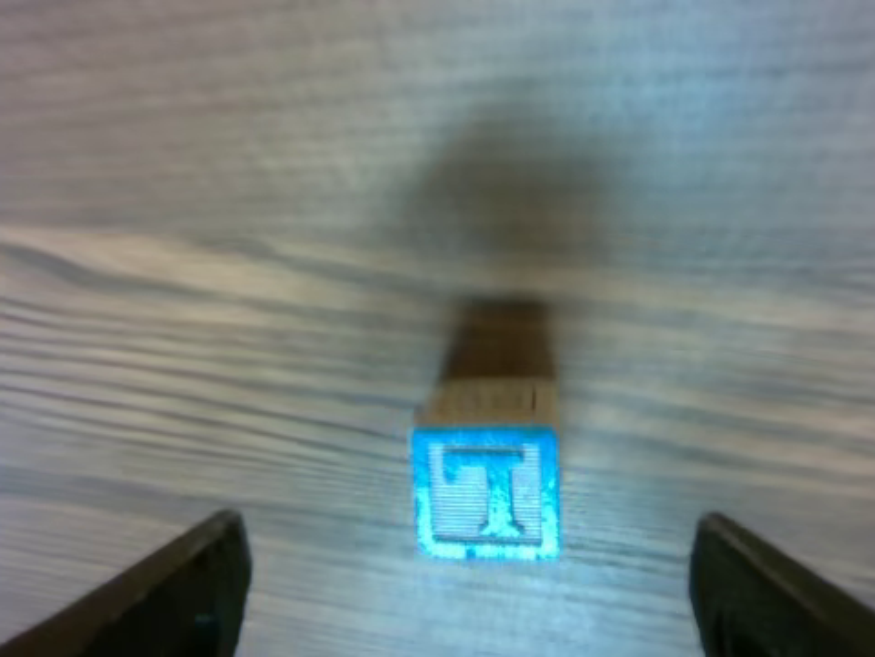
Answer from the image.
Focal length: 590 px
Do you know how far the fingertips are from the blue-printed block at (485, 466)? Tell me briefly. roughly 2.2cm
